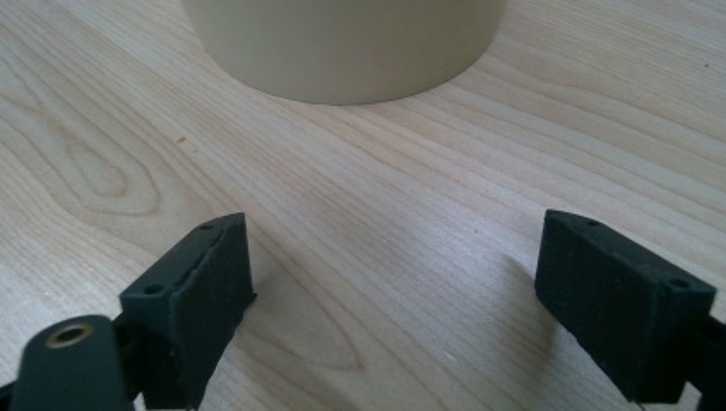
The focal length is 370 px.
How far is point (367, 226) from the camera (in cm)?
11.2
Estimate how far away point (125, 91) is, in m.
0.14
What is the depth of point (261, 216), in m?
0.11
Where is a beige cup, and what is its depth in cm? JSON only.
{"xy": [331, 52], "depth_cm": 11.6}
